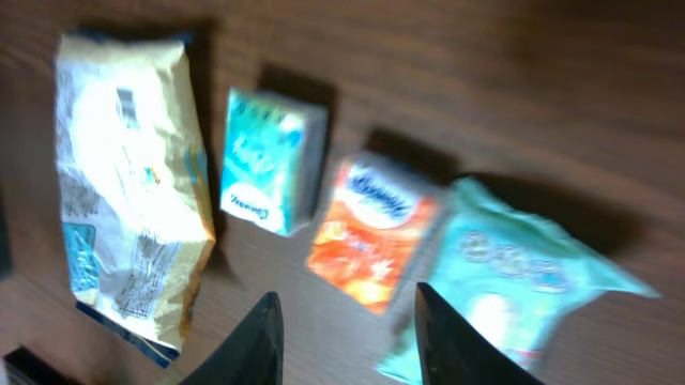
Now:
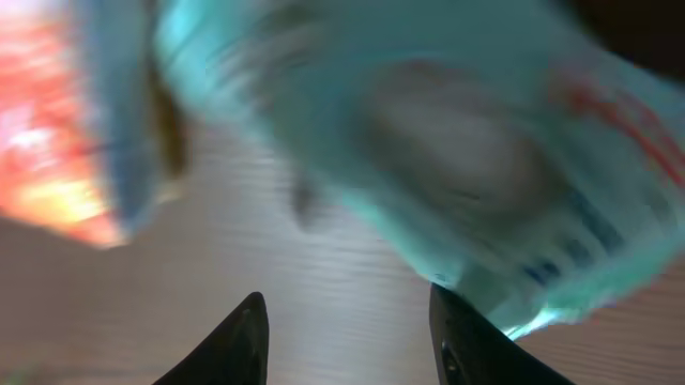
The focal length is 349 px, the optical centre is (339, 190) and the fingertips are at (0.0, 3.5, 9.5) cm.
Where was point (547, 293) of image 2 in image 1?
out of view
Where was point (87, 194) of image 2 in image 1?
[385, 292]
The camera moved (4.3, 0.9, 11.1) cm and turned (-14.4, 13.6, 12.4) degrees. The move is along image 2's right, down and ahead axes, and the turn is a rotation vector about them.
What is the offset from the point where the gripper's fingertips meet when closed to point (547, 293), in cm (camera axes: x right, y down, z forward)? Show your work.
In image 1: out of view, so can't triangulate
Depth ≈ 10.6 cm
Right of the camera = (x − centre x) × depth ÷ focal length = (547 − 339) × 10.6 ÷ 349 = 6.3 cm
Down from the camera = (y − centre y) × depth ÷ focal length = (293 − 190) × 10.6 ÷ 349 = 3.1 cm
From the fingertips = (right, down, depth) − fingertips = (6.3, 3.1, 10.6) − (0.0, 3.5, 9.5) = (6.3, -0.4, 1.1) cm
Between the fingers? no
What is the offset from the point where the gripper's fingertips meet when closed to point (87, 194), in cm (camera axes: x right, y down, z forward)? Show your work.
In image 1: (385, 292)
Lens distortion: small
Corrected for the turn = (385, 292) rotated by (14.4, -13.6, -12.4) degrees = (312, 199)
Shift in x = 312 − 87 = 225 px
Pixels from centre = 312 − 339 = -27 px
Depth = (focal length × move right − pixels from centre × move ahead) ÷ shift = (349 × 4.3 − (-27) × 11.1) ÷ 225 = (1500.7 − (-299.7)) ÷ 225 = 1800.4 ÷ 225 = 8.0 cm
Right of the camera = (x − centre x) × depth ÷ focal length = (87 − 339) × 8.0 ÷ 349 = -5.8 cm
Down from the camera = (y − centre y) × depth ÷ focal length = (194 − 190) × 8.0 ÷ 349 = 0.1 cm
From the fingertips = (right, down, depth) − fingertips = (-5.8, 0.1, 8.0) − (0.0, 3.5, 9.5) = (-5.8, -3.4, -1.5) cm
Between the fingers? no
